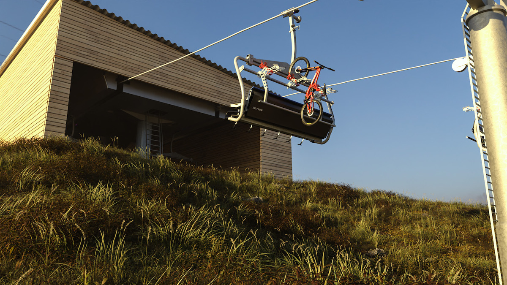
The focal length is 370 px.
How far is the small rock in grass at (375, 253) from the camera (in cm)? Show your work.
Edge pixels: (365, 253), (384, 252)
Physical span: about 37.2 cm
Span in the image = sqrt((384 - 365)^2 + (253 - 252)^2) = 19 px
Depth = focal length * physical span / span in the image = 370 * 37.2 / 19 = 724.4 cm
